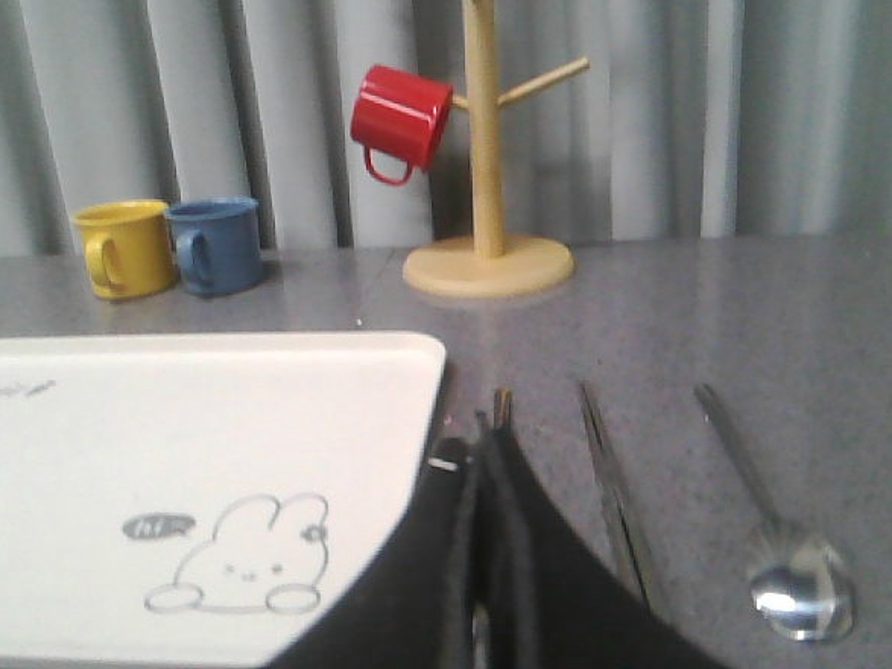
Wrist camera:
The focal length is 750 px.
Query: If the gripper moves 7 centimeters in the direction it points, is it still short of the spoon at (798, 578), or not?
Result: yep
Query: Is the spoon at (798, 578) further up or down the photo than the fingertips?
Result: In the photo, the spoon at (798, 578) appears further down.
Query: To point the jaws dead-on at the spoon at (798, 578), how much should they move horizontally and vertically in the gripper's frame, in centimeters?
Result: You'd move 12.0 centimeters to the right and 12.9 centimeters down.
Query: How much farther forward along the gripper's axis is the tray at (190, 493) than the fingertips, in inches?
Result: The tray at (190, 493): 7.6 inches.
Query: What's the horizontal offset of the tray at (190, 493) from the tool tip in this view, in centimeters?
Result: It's 13.1 centimeters to the left.
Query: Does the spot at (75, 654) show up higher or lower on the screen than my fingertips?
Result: The spot at (75, 654) is lower in the photo.
